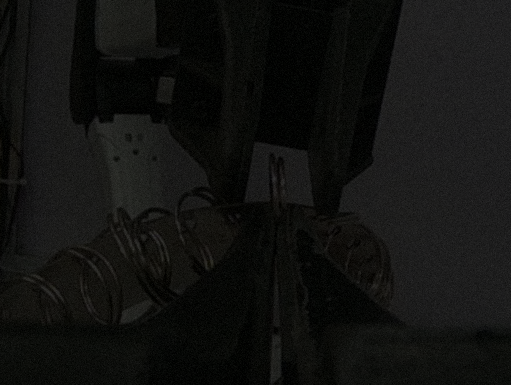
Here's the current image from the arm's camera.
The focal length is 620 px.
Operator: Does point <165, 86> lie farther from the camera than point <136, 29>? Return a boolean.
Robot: true
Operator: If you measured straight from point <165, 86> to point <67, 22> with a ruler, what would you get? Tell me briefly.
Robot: From point <165, 86> to point <67, 22> it is 9.9 inches.
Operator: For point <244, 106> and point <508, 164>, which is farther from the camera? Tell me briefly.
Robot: Comparing point <244, 106> with point <508, 164>, the object at greater depth is point <508, 164>.
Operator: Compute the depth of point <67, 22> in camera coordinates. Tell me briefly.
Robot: The camera sees point <67, 22> at a depth of 28.8 inches.
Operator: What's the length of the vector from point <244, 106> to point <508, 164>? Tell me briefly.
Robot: The straight-line distance between point <244, 106> and point <508, 164> is 27.0 inches.
